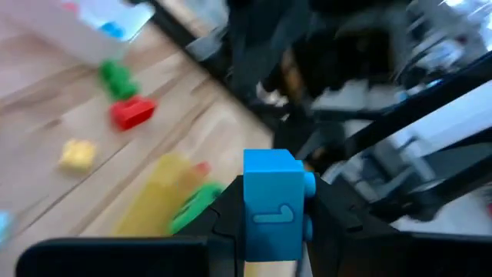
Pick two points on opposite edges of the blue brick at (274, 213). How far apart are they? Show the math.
Physical size ≈ 4.2 cm
Opposite edges: (274, 149), (274, 260)
Size in pixels = 260 - 149 = 111 px
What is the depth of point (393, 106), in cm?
52.2
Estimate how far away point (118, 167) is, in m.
0.355
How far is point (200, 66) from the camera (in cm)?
60.3
